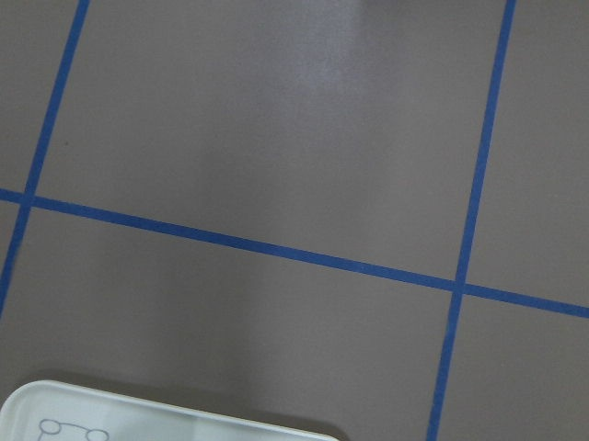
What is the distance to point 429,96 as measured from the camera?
409 millimetres

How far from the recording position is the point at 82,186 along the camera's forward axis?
1.267ft

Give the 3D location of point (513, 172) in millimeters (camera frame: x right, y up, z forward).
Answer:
(210, 45, 408)

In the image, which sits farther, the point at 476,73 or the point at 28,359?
the point at 476,73

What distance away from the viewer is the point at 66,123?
0.389m

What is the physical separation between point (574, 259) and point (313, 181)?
0.262 m

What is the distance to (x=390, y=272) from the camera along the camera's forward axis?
0.395m

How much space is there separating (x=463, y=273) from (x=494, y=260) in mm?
33

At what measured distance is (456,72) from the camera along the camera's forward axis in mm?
412

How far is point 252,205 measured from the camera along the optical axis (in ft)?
1.289

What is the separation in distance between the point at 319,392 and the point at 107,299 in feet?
0.685

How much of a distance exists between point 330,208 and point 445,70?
0.579ft

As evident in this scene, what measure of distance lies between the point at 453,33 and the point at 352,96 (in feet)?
0.390

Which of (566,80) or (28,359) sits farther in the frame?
(566,80)

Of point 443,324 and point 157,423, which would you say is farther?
point 443,324

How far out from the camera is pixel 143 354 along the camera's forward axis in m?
0.379

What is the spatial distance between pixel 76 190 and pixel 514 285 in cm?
41.6

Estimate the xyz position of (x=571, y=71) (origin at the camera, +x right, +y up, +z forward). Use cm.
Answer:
(27.4, 14.7, 41.9)

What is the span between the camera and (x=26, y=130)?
1.270 ft

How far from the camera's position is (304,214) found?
0.395m

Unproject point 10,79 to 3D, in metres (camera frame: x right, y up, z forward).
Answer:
(-0.262, 0.129, 0.390)
